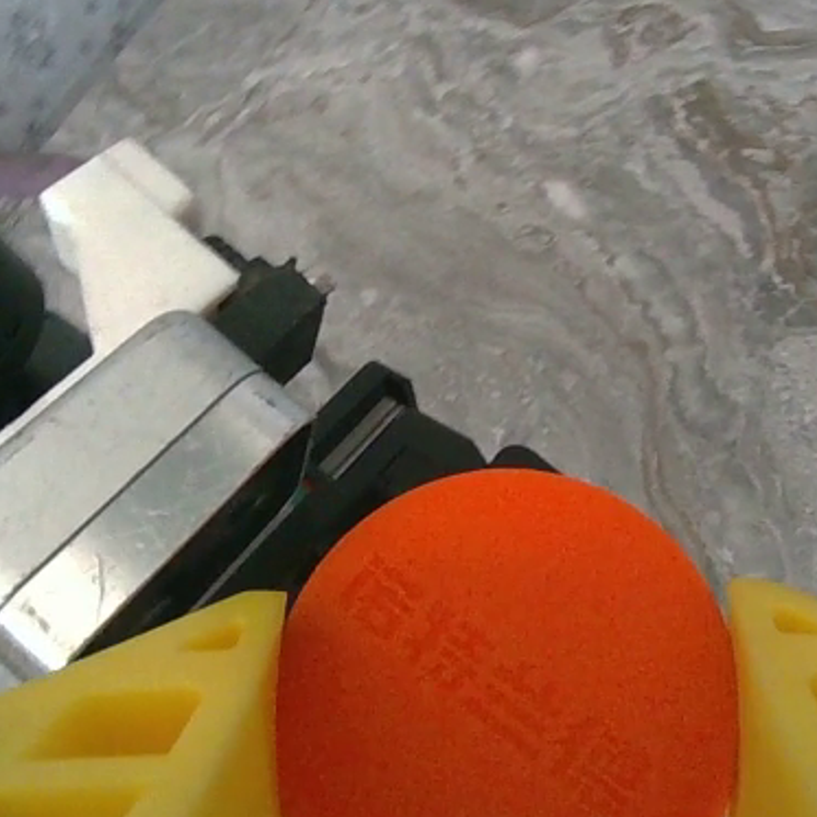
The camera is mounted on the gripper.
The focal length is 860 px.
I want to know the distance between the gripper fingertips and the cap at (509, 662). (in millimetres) 15 millimetres.
